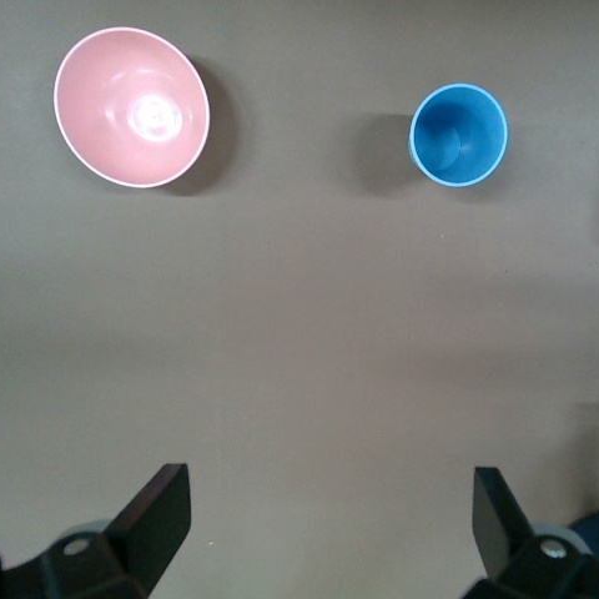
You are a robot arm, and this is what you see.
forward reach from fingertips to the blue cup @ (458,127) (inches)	13.8
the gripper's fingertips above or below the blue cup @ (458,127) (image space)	below
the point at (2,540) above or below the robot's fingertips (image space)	below
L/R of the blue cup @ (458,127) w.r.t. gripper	right
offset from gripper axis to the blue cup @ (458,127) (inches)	right by 4.2 / up by 7.8
